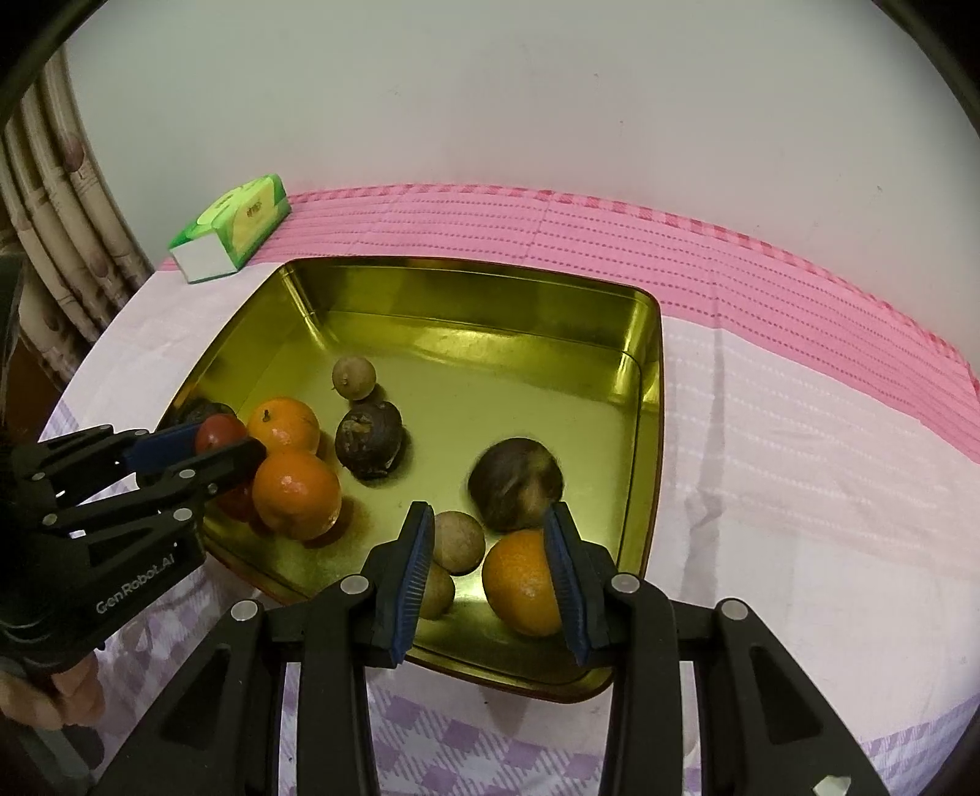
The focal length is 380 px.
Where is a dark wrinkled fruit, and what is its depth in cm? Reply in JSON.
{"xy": [515, 479], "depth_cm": 14.2}
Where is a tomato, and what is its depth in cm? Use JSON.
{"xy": [222, 429], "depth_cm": 14.3}
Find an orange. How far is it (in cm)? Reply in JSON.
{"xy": [519, 589], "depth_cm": 11.7}
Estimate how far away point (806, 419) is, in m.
0.172
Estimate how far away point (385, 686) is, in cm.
12.4
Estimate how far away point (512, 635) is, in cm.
13.5
